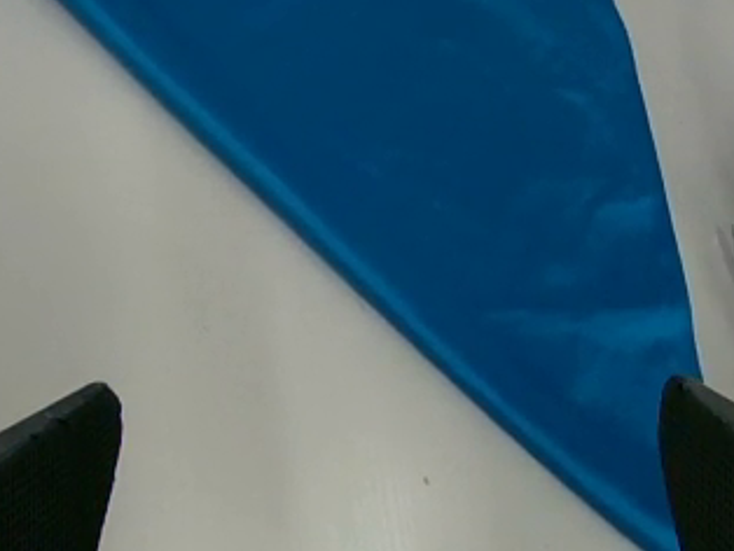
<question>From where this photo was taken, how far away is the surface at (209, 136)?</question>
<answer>450 mm.</answer>
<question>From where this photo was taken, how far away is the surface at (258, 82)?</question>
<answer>477 mm.</answer>
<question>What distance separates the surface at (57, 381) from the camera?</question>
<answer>388 mm.</answer>
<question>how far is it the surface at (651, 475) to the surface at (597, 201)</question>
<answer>172 mm.</answer>
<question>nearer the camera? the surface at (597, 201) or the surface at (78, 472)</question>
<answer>The surface at (78, 472).</answer>
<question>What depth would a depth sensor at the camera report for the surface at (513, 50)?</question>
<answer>582 mm.</answer>
